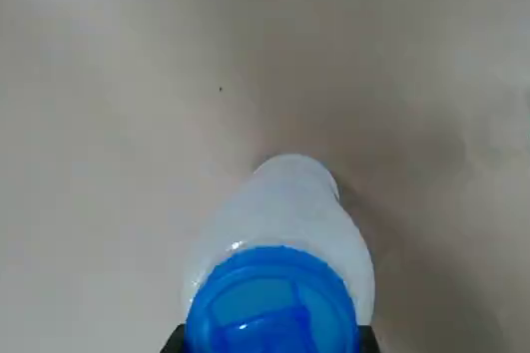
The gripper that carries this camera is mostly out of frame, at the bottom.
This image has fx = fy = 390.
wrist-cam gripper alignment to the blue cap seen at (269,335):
0.000 meters to the left; 0.015 meters up
